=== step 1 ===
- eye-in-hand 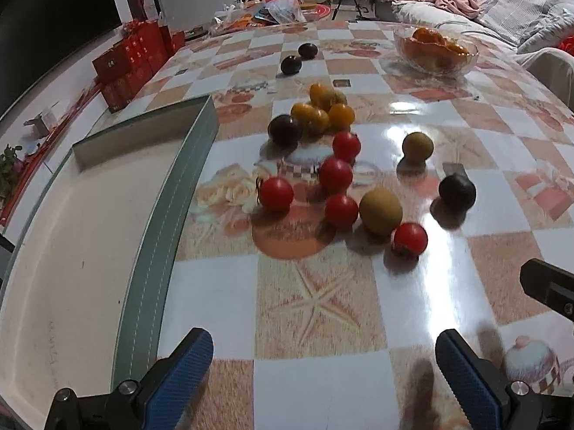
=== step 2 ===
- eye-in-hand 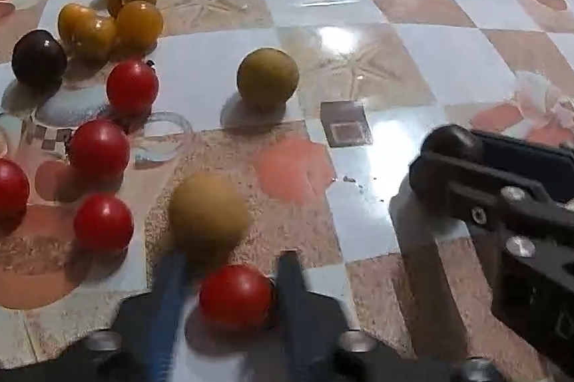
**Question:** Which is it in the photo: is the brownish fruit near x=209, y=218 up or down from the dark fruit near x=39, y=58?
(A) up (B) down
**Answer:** (B) down

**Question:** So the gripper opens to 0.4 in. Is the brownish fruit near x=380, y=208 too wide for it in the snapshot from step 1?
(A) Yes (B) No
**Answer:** (A) Yes

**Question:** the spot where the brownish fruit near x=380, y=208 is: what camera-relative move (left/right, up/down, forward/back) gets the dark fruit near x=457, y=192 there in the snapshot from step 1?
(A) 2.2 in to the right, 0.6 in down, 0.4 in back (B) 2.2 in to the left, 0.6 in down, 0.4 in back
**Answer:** (B) 2.2 in to the left, 0.6 in down, 0.4 in back

